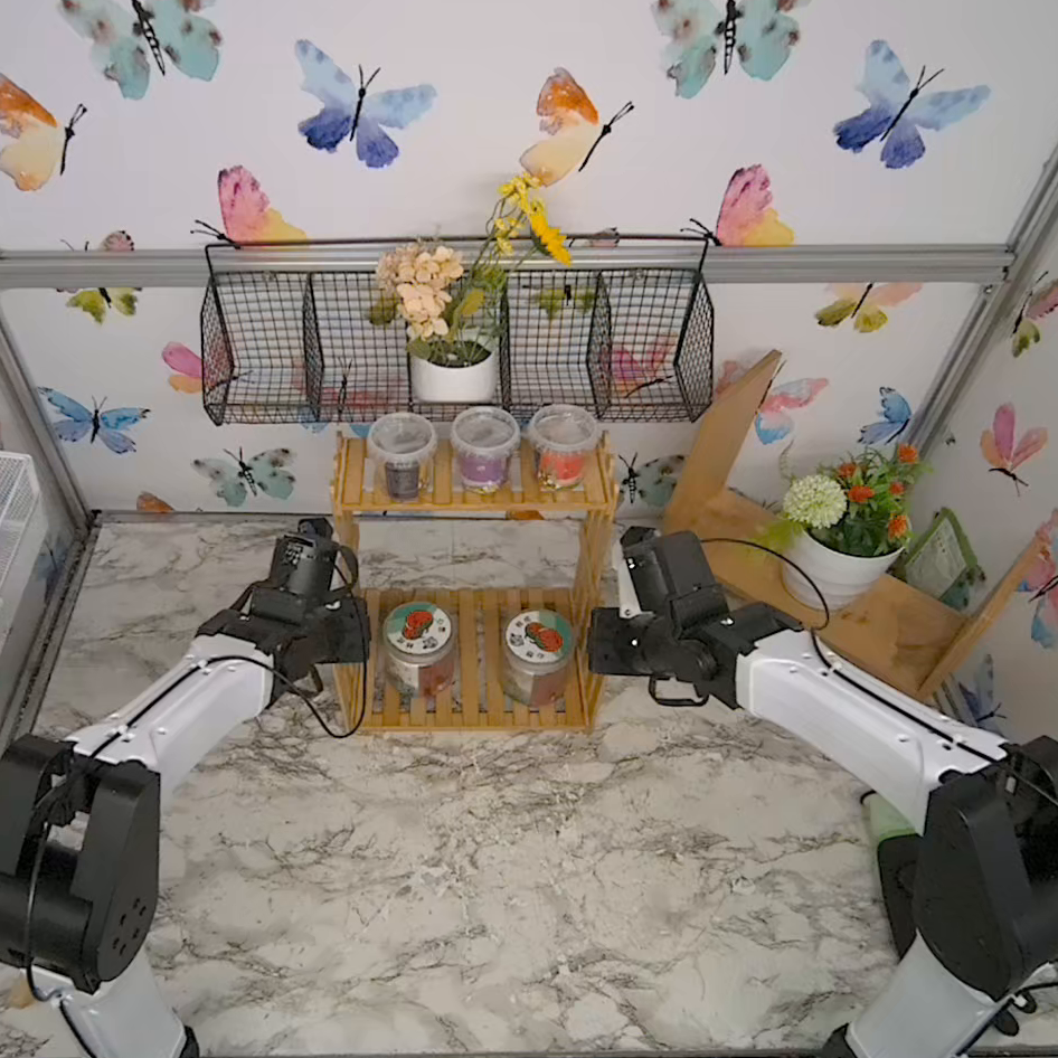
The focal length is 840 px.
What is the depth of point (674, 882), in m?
0.896
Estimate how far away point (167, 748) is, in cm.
53.0
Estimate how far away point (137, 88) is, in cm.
84.3
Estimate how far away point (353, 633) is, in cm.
84.9
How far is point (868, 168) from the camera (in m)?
0.895
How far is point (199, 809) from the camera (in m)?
0.953
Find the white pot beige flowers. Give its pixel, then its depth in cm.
(452, 310), 88.3 cm
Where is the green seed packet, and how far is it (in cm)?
(944, 564), 111.9 cm
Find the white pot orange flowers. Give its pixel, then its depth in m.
(841, 537), 0.973 m
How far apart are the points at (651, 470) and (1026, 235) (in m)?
0.484
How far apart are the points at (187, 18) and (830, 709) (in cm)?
82.7
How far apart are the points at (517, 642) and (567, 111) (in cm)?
55.8
